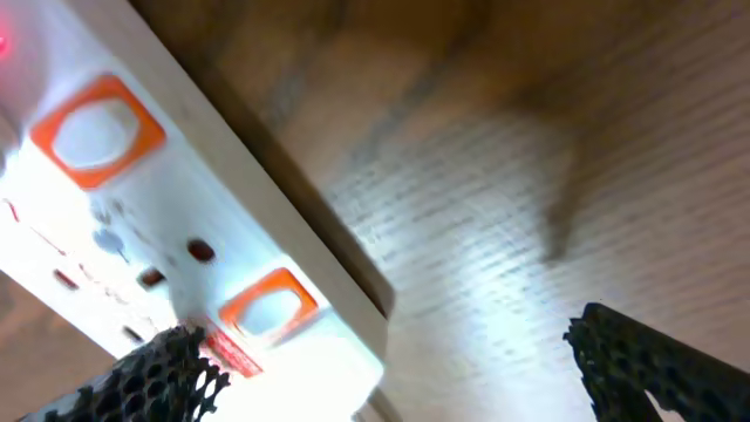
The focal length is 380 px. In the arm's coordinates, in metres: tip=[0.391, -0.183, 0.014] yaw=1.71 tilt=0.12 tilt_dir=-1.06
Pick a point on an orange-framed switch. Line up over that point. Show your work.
Orange-framed switch: pixel (271, 307)
Spot straight below the gripper: (380, 285)
Error right in the picture ≈ -0.025 m
Error up in the picture ≈ 0.009 m (as if seen from straight overhead; perspective puts the point's pixel below the landing spot)
Picture right, in the arm's axes = (cos(yaw), sin(yaw)) = (cos(1.71), sin(1.71)) = (-0.139, 0.990)
Picture up, in the arm's axes = (-sin(yaw), cos(yaw)) = (-0.990, -0.139)
Move = error right × picture right + error up × picture up = -0.025 × (-0.139, 0.990) + 0.009 × (-0.990, -0.139) = (-0.005, -0.026) m
Target = tip + move = (0.391, -0.183) + (-0.005, -0.026) = (0.386, -0.209) m
Length of the move = √((-0.005)² + (-0.026)²) = 0.026 m
Lined up already (within 0.02 m)? 0.026 ≥ 0.02, so no
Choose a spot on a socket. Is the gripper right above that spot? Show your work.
Socket: pixel (176, 199)
Spot straight below the gripper: (380, 285)
Error right in the picture ≈ -0.043 m
Error up in the picture ≈ 0.038 m
Picture right, in the arm's axes = (cos(yaw), sin(yaw)) = (cos(1.71), sin(1.71)) = (-0.139, 0.990)
Picture up, in the arm's axes = (-sin(yaw), cos(yaw)) = (-0.990, -0.139)
Move = error right × picture right + error up × picture up = -0.043 × (-0.139, 0.990) + 0.038 × (-0.990, -0.139) = (-0.032, -0.048) m
Target = tip + move = (0.391, -0.183) + (-0.032, -0.048) = (0.359, -0.231) m
Length of the move = √((-0.032)² + (-0.048)²) = 0.058 m
Lined up (within 0.02 m)? 0.058 ≥ 0.02, so no
